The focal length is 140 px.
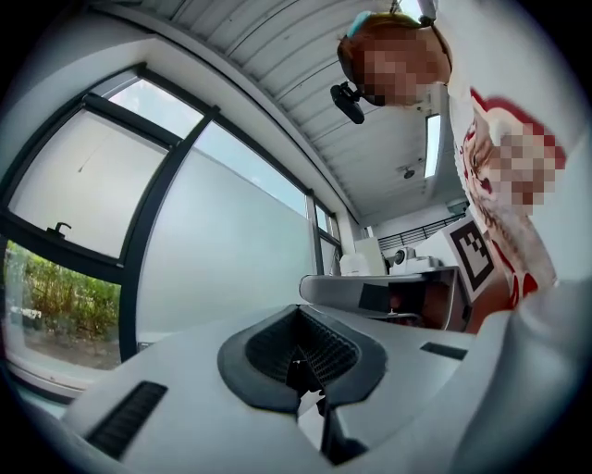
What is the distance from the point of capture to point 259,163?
1.511 m

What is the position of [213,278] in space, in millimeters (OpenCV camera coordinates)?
(-546, 278, 795)

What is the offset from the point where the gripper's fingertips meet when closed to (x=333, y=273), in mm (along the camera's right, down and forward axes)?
(594, 610, 2201)

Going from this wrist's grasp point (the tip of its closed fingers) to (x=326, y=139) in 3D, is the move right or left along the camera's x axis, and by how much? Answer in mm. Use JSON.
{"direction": "right", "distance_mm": 399}

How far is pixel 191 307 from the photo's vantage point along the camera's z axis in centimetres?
62.8

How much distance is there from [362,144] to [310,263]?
1979 mm

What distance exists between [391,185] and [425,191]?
47.32 inches

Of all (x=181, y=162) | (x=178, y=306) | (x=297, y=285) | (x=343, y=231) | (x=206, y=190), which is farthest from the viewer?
(x=343, y=231)

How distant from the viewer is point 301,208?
2.027 meters

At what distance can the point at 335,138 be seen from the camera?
1.783 metres

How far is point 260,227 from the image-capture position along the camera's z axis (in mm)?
1265

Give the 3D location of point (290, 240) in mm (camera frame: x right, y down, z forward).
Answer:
(-85, 61, 1598)

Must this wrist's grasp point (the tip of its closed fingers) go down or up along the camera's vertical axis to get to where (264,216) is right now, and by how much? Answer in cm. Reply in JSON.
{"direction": "up", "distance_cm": 23.9}

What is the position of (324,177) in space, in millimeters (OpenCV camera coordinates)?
(434, -969, 2226)

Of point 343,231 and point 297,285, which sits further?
point 343,231

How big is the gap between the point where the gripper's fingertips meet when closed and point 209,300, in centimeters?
90.4

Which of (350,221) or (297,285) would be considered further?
(350,221)

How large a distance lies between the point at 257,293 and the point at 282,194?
1.203 m

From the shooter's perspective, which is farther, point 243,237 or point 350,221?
point 350,221

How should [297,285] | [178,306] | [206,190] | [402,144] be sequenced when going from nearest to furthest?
[178,306], [206,190], [297,285], [402,144]

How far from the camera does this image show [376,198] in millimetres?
3224

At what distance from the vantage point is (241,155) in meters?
1.304

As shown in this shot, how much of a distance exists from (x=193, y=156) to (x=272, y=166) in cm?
100.0

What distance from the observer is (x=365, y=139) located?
176.1 centimetres

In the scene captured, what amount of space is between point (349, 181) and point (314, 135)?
4.213ft

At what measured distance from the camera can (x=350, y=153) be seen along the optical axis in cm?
202.9

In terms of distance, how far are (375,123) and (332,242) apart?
204.6cm
